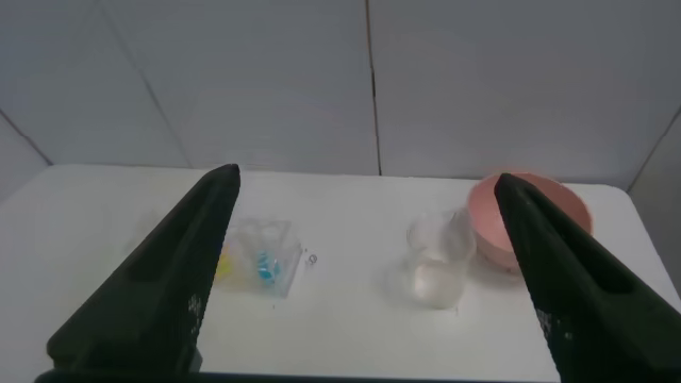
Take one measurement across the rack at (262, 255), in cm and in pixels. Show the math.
Physical size ~ 10.9 cm
Edge pixels: (254, 293), (266, 219)
Apparent size = sqrt((266 - 254)**2 + (293 - 219)**2) = 75 px
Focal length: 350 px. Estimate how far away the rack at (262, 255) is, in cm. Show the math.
Depth = focal length * physical size / apparent size = 350 * 10.9 / 75 = 50.9 cm
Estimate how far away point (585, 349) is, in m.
0.075
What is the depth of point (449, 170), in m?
0.593
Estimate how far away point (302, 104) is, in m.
0.555
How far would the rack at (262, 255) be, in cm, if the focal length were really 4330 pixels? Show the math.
Depth = focal length * physical size / apparent size = 4330 * 10.9 / 75 = 629.3 cm
